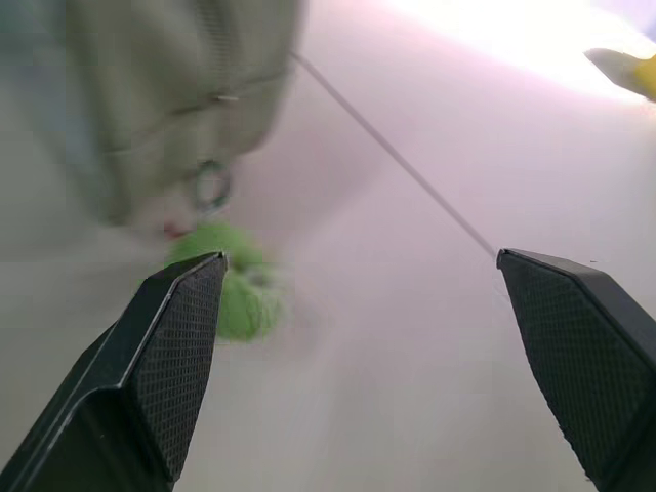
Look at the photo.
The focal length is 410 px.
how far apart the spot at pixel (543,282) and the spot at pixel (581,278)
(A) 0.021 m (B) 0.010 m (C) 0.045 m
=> B
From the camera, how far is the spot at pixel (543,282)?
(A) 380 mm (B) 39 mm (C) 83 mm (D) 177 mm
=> C
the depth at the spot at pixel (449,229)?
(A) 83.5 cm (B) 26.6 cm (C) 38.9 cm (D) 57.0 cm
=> B
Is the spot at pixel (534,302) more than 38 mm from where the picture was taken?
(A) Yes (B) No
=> A
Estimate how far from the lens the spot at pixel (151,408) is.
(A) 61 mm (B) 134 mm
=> A
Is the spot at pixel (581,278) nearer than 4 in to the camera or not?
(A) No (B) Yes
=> B
